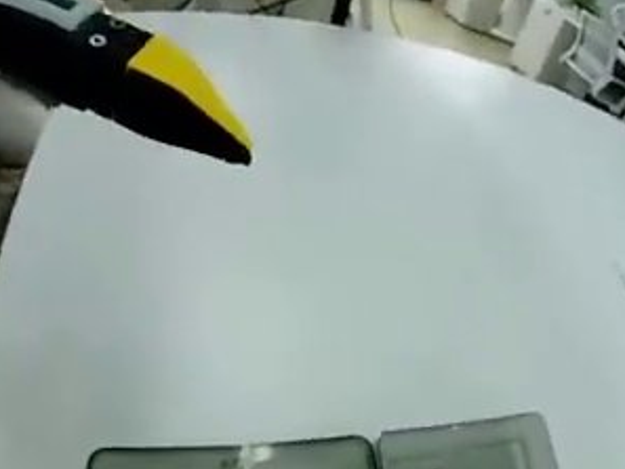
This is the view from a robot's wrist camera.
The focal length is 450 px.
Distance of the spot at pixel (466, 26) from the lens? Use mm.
3966
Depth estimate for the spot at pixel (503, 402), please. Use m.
0.252
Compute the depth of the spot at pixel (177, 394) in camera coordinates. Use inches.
8.1
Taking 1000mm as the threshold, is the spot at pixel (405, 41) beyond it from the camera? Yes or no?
No.
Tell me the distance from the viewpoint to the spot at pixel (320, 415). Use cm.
21.7
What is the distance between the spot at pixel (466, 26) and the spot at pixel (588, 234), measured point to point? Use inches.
170.0
